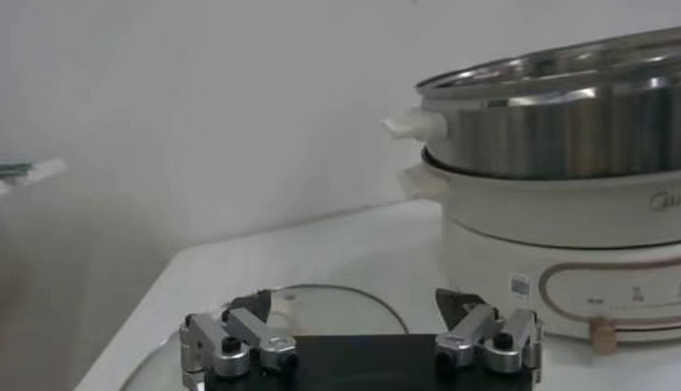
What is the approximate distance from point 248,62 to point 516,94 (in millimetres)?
479

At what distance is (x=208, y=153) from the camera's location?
0.70m

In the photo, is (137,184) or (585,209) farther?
(137,184)

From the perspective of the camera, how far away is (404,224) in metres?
0.65

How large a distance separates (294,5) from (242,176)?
11.49 inches

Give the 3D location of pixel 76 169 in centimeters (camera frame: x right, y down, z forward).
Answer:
(-46.1, -4.4, 70.2)

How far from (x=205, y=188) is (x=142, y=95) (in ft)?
0.60

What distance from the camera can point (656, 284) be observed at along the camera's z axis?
0.986ft

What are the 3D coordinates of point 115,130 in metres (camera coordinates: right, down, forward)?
(-0.382, -0.111, 0.685)

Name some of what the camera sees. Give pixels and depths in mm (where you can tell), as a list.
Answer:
- glass cover (329, 306)
- steamer (579, 130): 278 mm

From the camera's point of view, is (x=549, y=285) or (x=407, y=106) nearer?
(x=549, y=285)

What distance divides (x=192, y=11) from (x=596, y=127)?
0.59 meters

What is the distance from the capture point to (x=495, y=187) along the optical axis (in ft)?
1.08

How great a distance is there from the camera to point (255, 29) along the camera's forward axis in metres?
0.65

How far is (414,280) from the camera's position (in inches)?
19.18

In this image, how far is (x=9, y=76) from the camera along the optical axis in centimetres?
65.1

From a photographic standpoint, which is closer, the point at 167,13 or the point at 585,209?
the point at 585,209

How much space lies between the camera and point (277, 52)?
0.66 m
